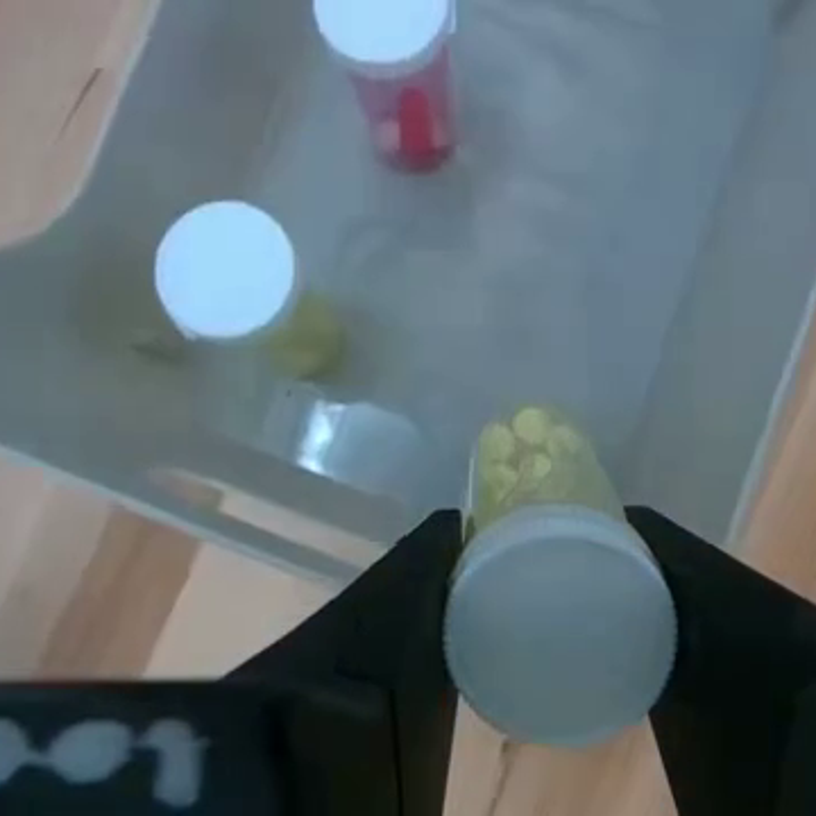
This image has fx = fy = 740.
tool-frame move to the pill bottle at 538,463	0.002 metres left / 0.013 metres up / 0.002 metres forward
